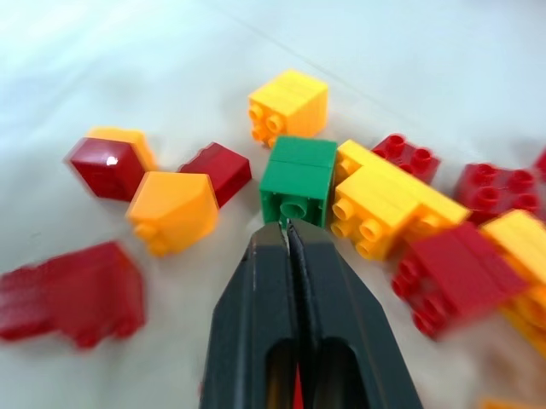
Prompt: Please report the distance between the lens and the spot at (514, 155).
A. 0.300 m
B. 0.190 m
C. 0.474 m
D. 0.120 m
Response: B

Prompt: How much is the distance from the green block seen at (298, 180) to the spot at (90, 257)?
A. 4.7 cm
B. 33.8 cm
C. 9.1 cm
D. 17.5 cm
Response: C

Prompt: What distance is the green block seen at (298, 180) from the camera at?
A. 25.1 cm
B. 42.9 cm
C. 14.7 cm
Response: C

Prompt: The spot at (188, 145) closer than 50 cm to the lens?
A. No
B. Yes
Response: B

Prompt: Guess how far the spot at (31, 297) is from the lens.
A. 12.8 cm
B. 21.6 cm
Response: A

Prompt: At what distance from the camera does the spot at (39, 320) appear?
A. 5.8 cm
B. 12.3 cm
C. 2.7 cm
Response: B

